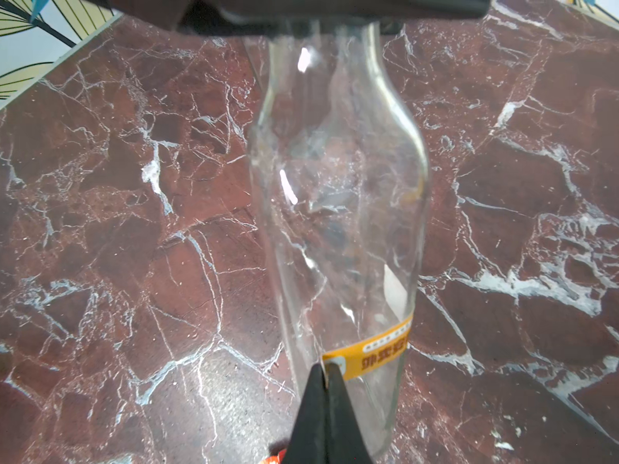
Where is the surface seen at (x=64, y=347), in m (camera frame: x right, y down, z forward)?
(-0.225, 0.100, 0.254)

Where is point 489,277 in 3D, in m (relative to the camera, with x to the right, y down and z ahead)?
(0.157, 0.036, 0.219)

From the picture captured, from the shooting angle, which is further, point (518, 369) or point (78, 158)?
point (78, 158)

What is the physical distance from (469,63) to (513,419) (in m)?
0.320

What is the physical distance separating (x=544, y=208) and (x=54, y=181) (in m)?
0.508

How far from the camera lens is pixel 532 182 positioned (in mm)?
234

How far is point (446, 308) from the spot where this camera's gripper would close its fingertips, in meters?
0.165

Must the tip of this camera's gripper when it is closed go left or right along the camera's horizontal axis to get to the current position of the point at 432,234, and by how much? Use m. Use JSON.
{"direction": "right", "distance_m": 0.108}

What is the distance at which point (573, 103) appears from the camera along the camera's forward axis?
0.820ft

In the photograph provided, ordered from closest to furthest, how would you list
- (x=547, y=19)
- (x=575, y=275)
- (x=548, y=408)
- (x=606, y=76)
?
(x=548, y=408), (x=575, y=275), (x=606, y=76), (x=547, y=19)

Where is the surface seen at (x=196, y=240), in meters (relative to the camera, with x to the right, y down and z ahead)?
(-0.111, 0.007, 0.265)

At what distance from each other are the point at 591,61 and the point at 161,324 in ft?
1.648

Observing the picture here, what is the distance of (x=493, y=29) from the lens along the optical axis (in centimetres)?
28.6

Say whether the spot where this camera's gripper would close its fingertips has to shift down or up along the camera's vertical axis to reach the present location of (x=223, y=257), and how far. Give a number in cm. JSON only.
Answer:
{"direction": "up", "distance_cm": 2.7}

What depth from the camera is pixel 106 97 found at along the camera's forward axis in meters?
0.334

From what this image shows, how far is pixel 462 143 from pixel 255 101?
22.9cm

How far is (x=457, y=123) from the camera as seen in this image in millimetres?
261

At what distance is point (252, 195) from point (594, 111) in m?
0.354

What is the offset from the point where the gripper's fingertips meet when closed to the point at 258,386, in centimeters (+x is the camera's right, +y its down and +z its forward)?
(-4.8, 7.1, 12.6)

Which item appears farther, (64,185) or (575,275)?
(64,185)

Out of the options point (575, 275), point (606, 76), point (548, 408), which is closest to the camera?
point (548, 408)

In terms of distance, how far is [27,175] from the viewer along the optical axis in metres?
0.316

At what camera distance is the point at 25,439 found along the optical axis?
0.778 feet

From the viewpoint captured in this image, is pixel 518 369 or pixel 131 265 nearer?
pixel 518 369

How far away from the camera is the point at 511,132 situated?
0.821ft

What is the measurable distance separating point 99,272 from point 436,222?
1.084 feet

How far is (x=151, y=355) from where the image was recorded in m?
0.241
